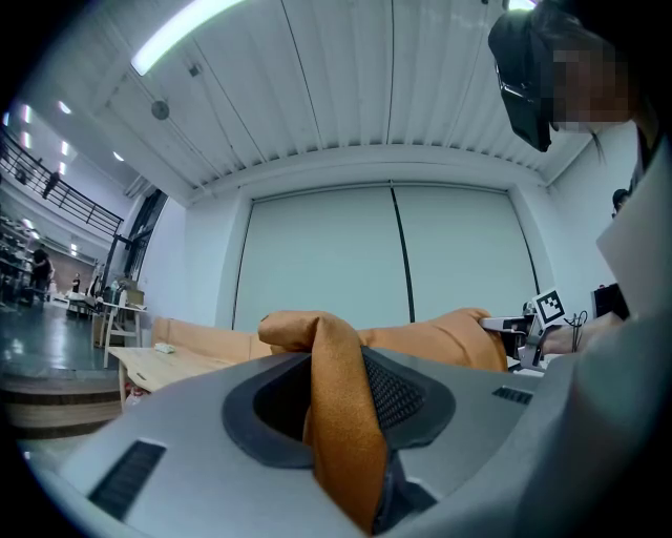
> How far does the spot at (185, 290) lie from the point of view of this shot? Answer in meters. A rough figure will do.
It's 1.43 meters away.
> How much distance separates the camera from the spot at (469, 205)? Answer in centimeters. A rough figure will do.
140 centimeters, roughly.
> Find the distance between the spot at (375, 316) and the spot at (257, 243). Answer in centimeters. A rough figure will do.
147 centimeters or so.
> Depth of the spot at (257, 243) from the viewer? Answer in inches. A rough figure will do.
About 67 inches from the camera.
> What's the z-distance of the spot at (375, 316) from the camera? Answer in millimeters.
1280 millimeters.
